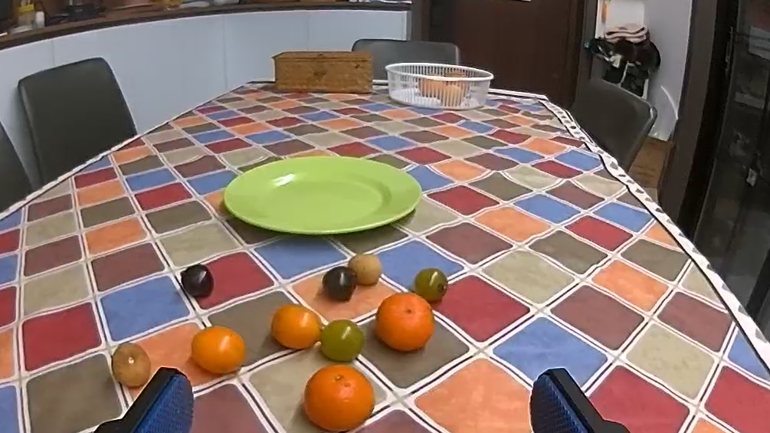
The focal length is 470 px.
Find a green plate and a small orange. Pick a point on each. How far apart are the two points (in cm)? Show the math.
Green plate: pixel (309, 195), depth ≈ 54.9 cm
Small orange: pixel (339, 399), depth ≈ 24.6 cm
Gap across the image ≈ 14.5 cm
Depth gap = 54.9 − 24.6 = 30.3 cm
Distance = √(gap across the image² + depth gap²) = √(14.5² + 30.3²) = 33.6 cm
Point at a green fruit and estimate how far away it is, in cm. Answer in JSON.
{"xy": [339, 337], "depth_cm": 30.4}
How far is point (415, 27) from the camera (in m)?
2.228
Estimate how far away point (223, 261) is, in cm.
42.2
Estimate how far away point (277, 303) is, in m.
0.370
